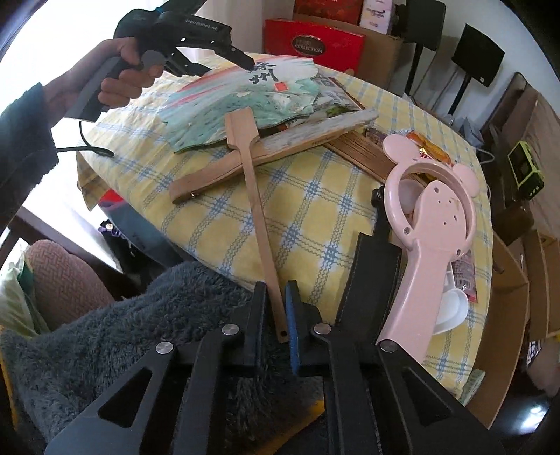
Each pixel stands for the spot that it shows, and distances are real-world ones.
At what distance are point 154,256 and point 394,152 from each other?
0.674 m

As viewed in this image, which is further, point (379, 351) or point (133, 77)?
point (133, 77)

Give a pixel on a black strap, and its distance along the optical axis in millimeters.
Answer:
[375,273], 129 millimeters

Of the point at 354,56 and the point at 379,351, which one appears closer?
the point at 379,351

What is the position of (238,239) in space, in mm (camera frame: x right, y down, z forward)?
(-24, 5, 141)

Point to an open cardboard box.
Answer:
[511,305]

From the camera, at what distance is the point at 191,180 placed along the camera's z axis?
15.8cm

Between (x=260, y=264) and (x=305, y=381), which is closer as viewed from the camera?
(x=305, y=381)

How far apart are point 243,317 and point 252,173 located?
0.098 metres

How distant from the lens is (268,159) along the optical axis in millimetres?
161

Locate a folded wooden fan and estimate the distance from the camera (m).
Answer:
(273,151), 0.160 m

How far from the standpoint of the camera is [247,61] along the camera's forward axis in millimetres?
196

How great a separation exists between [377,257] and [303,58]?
250 millimetres

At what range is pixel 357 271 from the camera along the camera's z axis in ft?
0.425

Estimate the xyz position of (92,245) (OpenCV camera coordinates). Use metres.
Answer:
(-0.614, 0.044, 0.535)

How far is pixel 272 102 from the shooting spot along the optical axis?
170mm

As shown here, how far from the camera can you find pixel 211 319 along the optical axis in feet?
0.360

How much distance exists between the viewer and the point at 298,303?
0.097 metres

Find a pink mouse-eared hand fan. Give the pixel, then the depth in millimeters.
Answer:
(431, 224), 115 millimeters

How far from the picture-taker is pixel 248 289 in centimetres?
12.7

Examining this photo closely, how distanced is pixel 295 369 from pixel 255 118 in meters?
0.178

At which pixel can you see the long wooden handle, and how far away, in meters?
[257, 196], 0.142 meters
